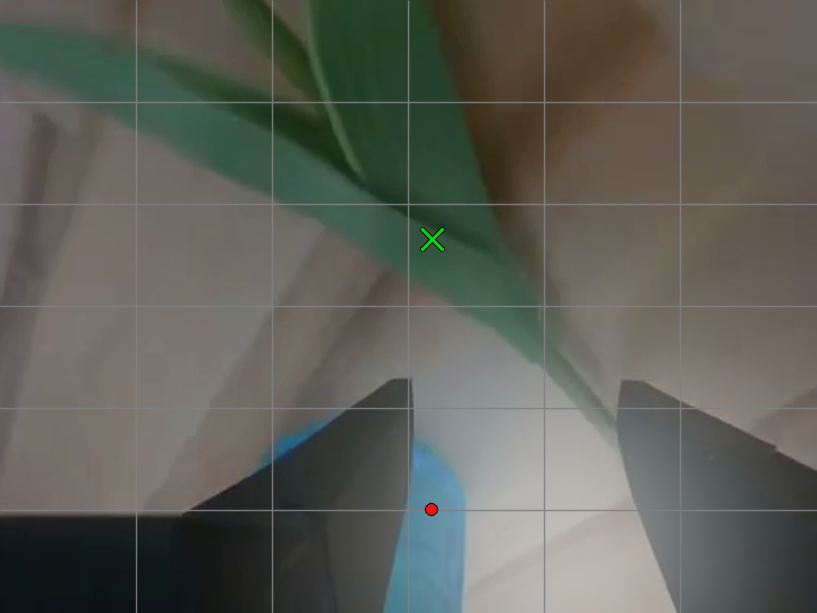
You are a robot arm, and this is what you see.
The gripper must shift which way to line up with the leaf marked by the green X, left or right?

left

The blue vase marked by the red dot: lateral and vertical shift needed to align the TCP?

left by 2.0 centimetres, down by 3.2 centimetres

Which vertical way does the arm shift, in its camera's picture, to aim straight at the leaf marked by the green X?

up

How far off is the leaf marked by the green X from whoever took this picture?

10.5 centimetres

